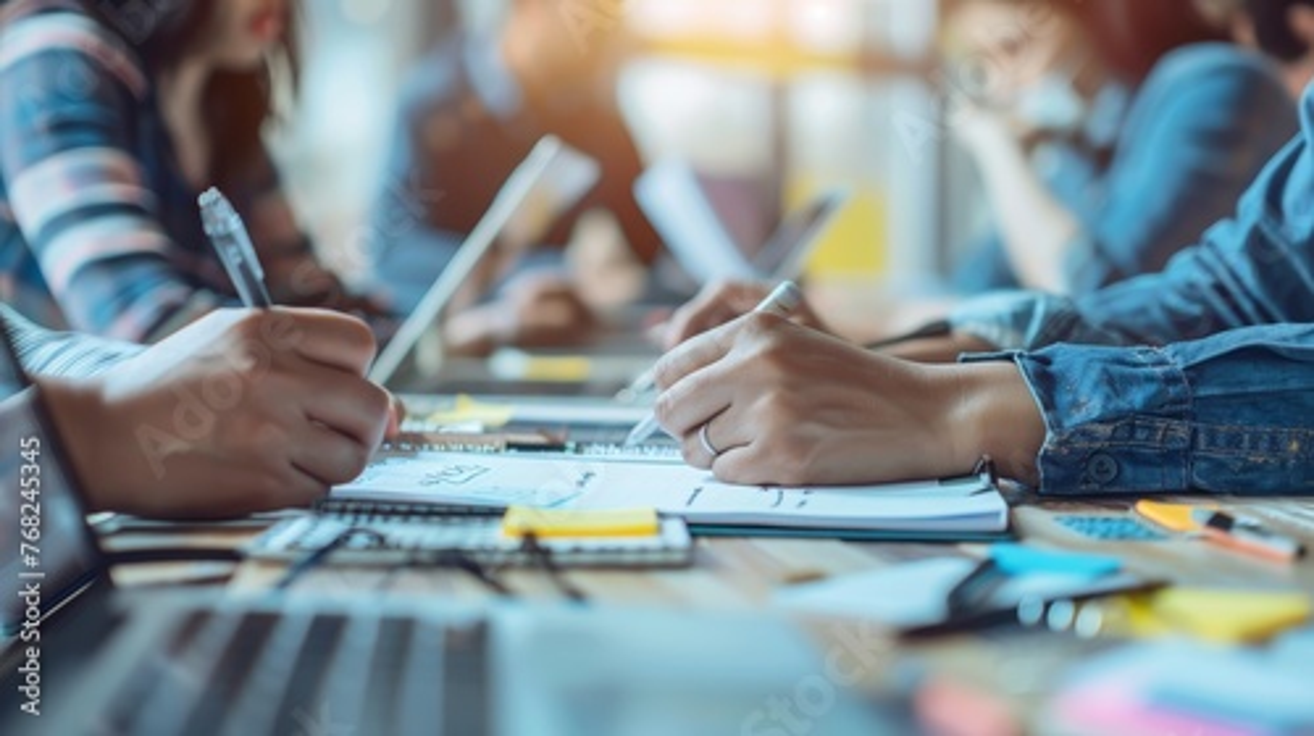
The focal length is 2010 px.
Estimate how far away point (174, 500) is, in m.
0.864
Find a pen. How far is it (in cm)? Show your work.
Location: (768, 306)
Endpoints: (626, 445), (797, 287)
Span in pixels = sqrt((797 - 626)^2 + (445 - 287)^2) = 233 px
Actual span: about 11.6 cm
Depth = focal length * actual span / span in pixels = 2010 * 11.6 / 233 = 100.1 cm
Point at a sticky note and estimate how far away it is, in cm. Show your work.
Location: (579, 521)
Endpoints: (503, 521), (660, 524)
Span in pixels = sqrt((660 - 503)^2 + (524 - 521)^2) = 157 px
Actual span: about 6.6 cm
Depth = focal length * actual span / span in pixels = 2010 * 6.6 / 157 = 84.5 cm
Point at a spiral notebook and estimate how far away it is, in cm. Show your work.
Location: (684, 498)
Endpoints: (337, 487), (1005, 519)
Span in pixels = sqrt((1005 - 337)^2 + (519 - 487)^2) = 669 px
Actual span: about 29.9 cm
Depth = focal length * actual span / span in pixels = 2010 * 29.9 / 669 = 89.8 cm
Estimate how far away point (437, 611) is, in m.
0.750
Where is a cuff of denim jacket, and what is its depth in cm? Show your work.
Location: (1110, 419)
Endpoints: (1015, 361), (1189, 466)
Span in pixels = sqrt((1189 - 1015)^2 + (466 - 361)^2) = 203 px
Actual span: about 9.6 cm
Depth = focal length * actual span / span in pixels = 2010 * 9.6 / 203 = 95.1 cm
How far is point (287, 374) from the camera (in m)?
0.883
